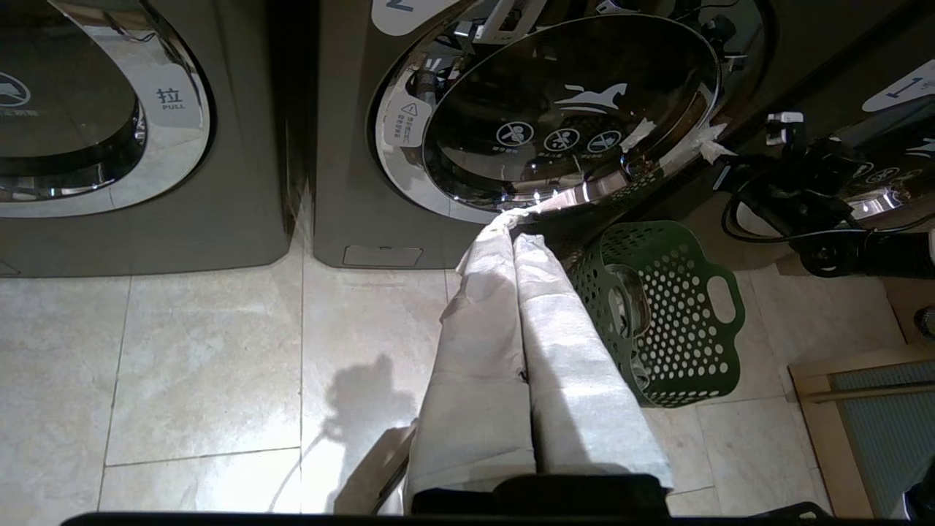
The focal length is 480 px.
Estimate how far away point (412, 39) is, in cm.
50.2
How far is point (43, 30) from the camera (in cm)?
43.5
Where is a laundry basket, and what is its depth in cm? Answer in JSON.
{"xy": [640, 275], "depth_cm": 126.0}
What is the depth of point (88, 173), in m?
0.639
